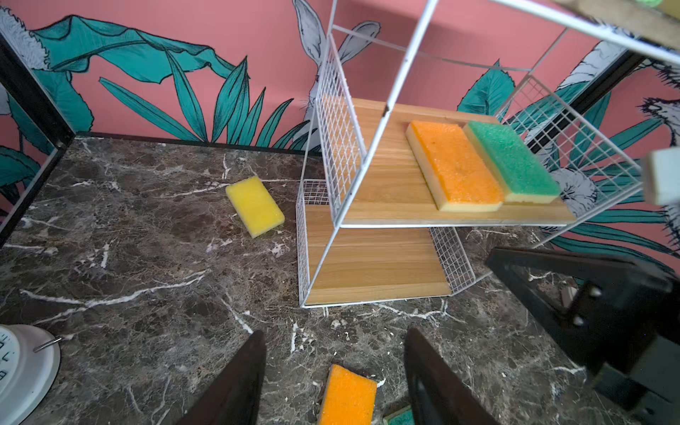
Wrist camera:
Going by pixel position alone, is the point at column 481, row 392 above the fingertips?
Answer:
No.
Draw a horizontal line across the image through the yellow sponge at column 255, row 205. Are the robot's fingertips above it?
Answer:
No.
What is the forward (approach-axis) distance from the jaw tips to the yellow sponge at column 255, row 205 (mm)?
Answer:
355 millimetres ahead.
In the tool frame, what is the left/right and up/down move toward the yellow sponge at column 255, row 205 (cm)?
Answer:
Move 15.3 centimetres to the left and 12.3 centimetres down.
